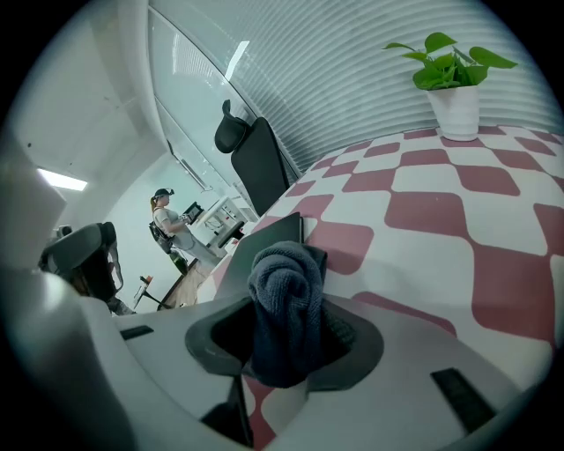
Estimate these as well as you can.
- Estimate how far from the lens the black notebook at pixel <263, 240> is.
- 22.5 cm
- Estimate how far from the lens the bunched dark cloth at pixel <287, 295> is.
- 8.5 cm
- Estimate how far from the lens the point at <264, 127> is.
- 41.3 cm
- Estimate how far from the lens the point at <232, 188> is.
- 106.2 cm
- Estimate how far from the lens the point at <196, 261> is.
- 305.4 cm
